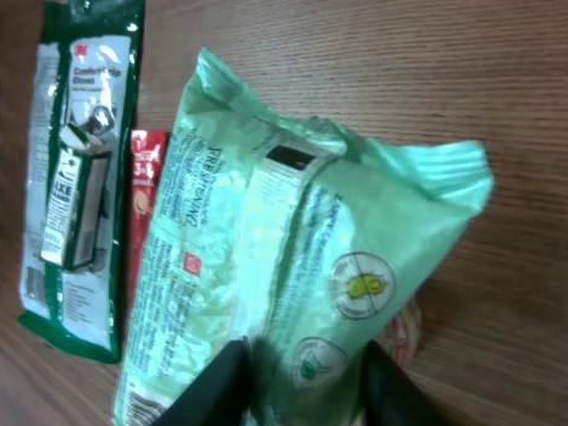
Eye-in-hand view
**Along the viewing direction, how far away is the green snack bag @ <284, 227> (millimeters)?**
Roughly 82 millimetres

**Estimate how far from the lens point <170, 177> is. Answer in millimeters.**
Roughly 102 millimetres

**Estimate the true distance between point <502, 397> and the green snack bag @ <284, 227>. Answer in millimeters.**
Roughly 140 millimetres

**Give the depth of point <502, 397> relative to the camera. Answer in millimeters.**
Roughly 159 millimetres

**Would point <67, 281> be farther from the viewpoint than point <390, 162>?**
Yes

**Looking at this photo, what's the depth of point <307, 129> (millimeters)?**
Roughly 96 millimetres

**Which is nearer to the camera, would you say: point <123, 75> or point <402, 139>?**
Point <402, 139>

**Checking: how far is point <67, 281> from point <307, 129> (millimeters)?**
Roughly 309 millimetres

